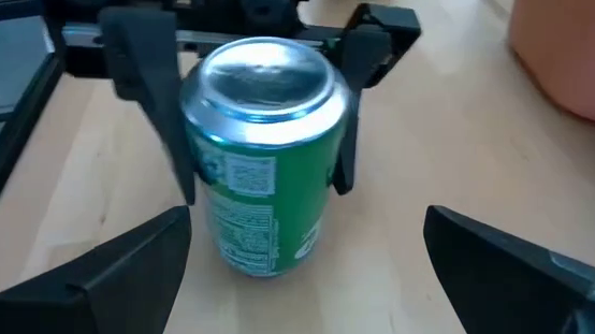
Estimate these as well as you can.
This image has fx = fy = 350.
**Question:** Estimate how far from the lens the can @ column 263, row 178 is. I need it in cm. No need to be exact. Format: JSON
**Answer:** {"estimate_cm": 13}

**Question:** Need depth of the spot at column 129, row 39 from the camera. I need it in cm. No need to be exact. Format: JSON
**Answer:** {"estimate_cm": 13}

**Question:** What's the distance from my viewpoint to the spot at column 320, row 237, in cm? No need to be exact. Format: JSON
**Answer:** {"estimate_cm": 22}

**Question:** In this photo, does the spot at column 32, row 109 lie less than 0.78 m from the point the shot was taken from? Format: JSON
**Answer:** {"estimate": true}

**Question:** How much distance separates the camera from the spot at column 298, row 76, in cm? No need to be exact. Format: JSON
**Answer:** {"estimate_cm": 13}

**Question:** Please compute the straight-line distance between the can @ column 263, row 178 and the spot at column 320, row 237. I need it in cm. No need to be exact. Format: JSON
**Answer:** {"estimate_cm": 11}

